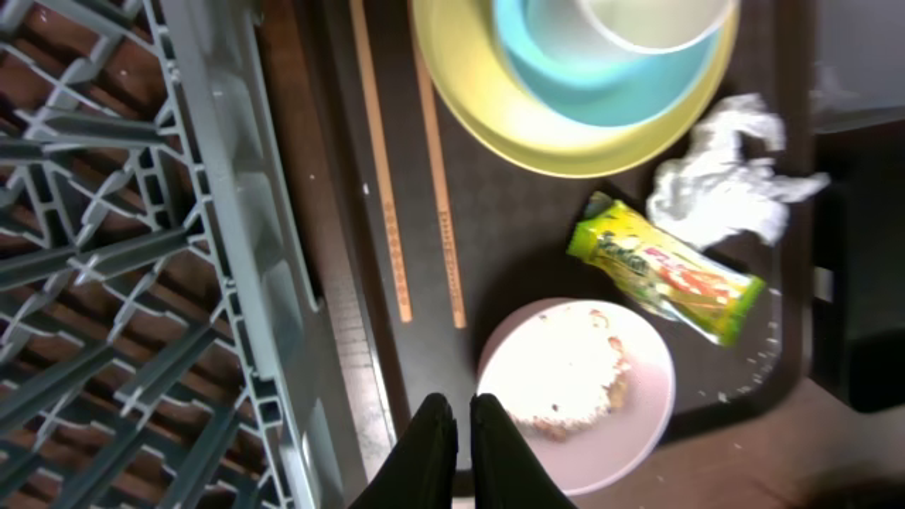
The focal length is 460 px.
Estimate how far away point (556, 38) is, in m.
0.223
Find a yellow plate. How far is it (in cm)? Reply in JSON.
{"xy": [555, 146], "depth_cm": 27.2}
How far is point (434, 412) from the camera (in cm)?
8.2
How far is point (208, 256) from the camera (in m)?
0.241
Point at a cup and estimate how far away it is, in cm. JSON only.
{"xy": [591, 34], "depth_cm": 19.1}
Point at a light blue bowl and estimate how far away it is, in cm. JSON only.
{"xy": [620, 94], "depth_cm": 25.5}
